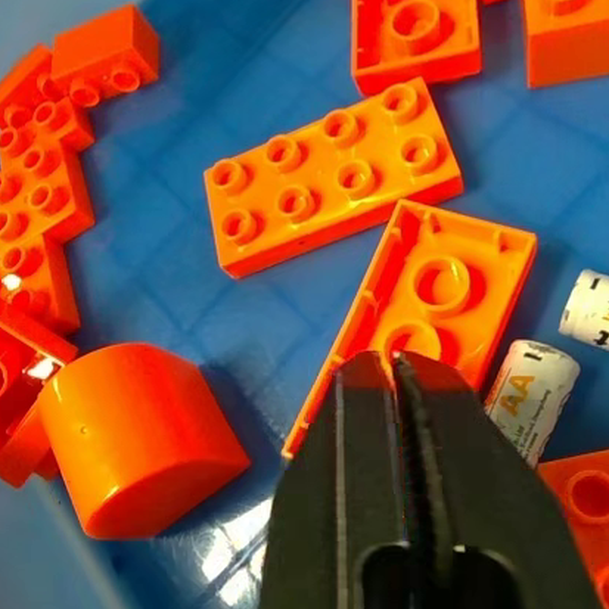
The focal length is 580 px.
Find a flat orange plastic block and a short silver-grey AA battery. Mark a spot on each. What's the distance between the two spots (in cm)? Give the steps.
Flat orange plastic block: at (426, 307), depth ≈ 12.2 cm
Short silver-grey AA battery: at (530, 395), depth ≈ 11.1 cm
Gap across the image ≈ 2.5 cm
Depth gap = 12.2 − 11.1 = 1.1 cm
Total distance = √(gap across the image² + depth gap²) = √(2.5² + 1.1²) = 2.7 cm
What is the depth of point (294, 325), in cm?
14.2
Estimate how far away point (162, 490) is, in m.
0.118
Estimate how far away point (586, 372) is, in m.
0.117
